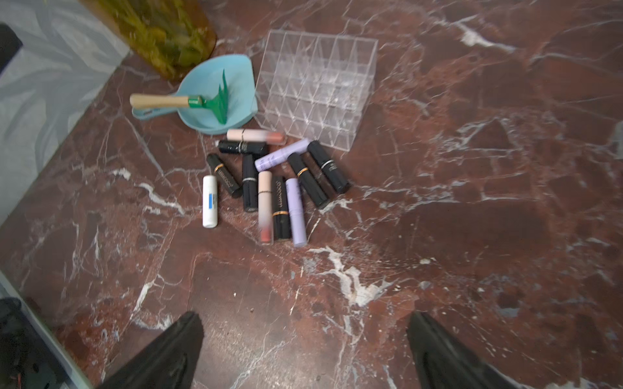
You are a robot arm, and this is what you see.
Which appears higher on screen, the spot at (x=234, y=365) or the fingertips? the fingertips
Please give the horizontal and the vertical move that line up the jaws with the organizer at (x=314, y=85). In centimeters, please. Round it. right 1 and up 8
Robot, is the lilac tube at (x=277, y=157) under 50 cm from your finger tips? yes
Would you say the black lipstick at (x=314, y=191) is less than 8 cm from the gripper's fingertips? no
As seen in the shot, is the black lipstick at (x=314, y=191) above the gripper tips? yes
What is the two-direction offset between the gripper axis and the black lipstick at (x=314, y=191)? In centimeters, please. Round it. right 1 and down 3
